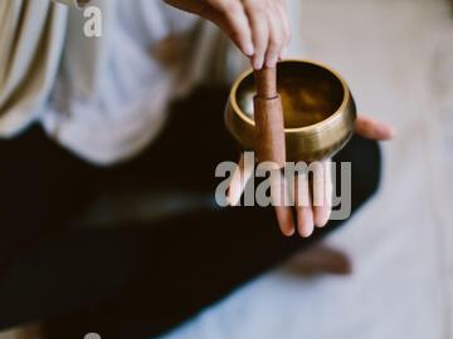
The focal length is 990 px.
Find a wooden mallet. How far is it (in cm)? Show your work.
Location: (269, 118)
Edges: (264, 68), (278, 167)
Size in the image = sqrt((278 - 264)^2 + (167 - 68)^2) = 100 px
Actual size ≈ 9.4 cm
Distance = focal length * actual size / size in the image = 990 * 9.4 / 100 = 93.1 cm
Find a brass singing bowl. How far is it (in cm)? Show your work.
Location: (301, 111)
Edges: (227, 106), (355, 114)
Size in the image = sqrt((355 - 227)^2 + (114 - 106)^2) = 128 px
Actual size ≈ 13.1 cm
Distance = focal length * actual size / size in the image = 990 * 13.1 / 128 = 101.3 cm
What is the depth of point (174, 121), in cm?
124.3
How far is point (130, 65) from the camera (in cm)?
118.6
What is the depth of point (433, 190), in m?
1.434
